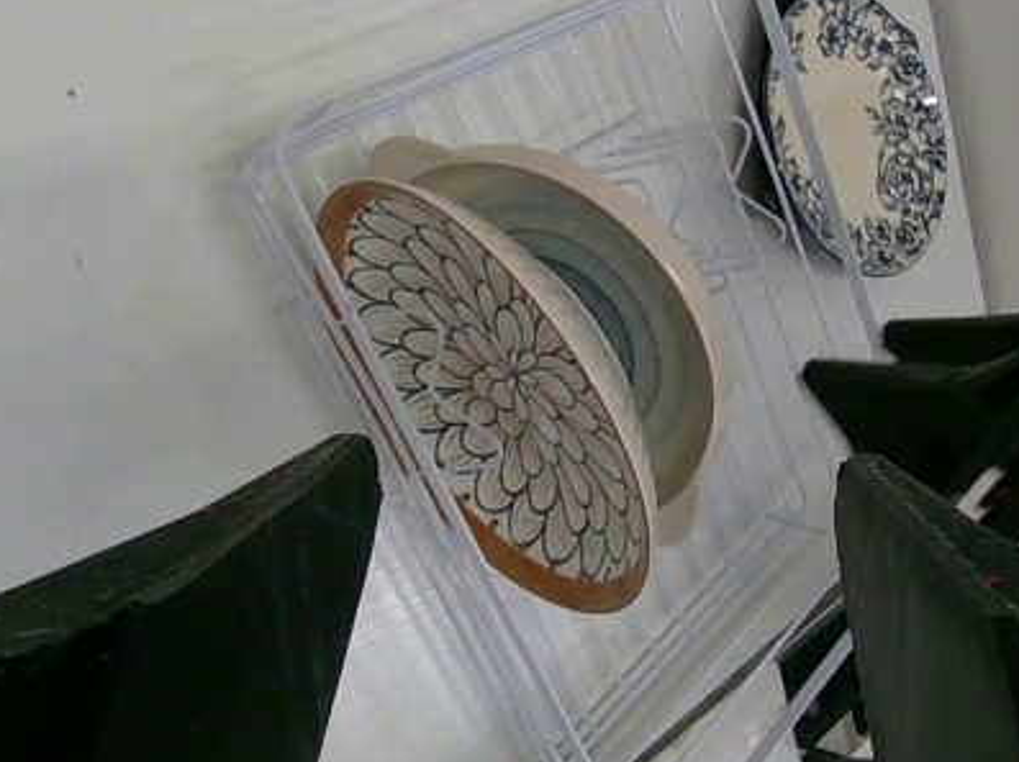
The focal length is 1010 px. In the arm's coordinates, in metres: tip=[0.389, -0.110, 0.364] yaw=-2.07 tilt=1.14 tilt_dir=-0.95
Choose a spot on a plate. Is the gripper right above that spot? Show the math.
Plate: at (506, 378)
Going straight down, the gripper lands at: (31, 435)
Error right in the image ≈ 0.158 m
Error up in the image ≈ 0.027 m
Image right, in the arm's axes = (cos(yaw), sin(yaw)) = (cos(-2.07), sin(-2.07)) = (-0.479, -0.878)
Image up, in the arm's axes = (-sin(yaw), cos(yaw)) = (0.878, -0.479)
Move = error right × image right + error up × image up = 0.158 × (-0.479, -0.878) + 0.027 × (0.878, -0.479) = (-0.052, -0.152) m
Goal = tip + move = (0.389, -0.110) + (-0.052, -0.152) = (0.337, -0.262) m
Distance to move = √((-0.052)² + (-0.152)²) = 0.161 m
Lined up (within 0.02 m)? 0.161 ≥ 0.02, so no
